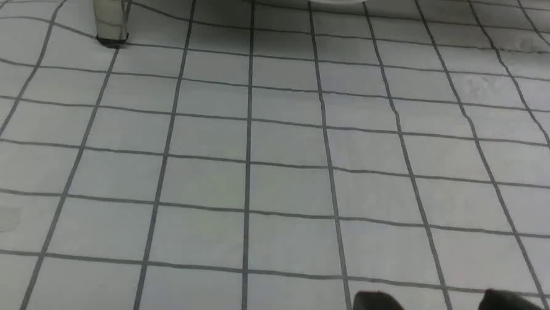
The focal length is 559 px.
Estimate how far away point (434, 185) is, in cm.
32.4
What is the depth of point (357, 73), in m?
0.404
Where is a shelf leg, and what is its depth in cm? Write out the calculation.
Position in the image: (108, 3)
Edges: (92, 8), (124, 3)
Span in the image = √((124 − 92)² + (8 − 3)²) = 32 px
Actual span ≈ 2.2 cm
Distance from the camera = focal length × actual span / span in the image = 559 × 2.2 / 32 = 38.4 cm
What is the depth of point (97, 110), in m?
0.350
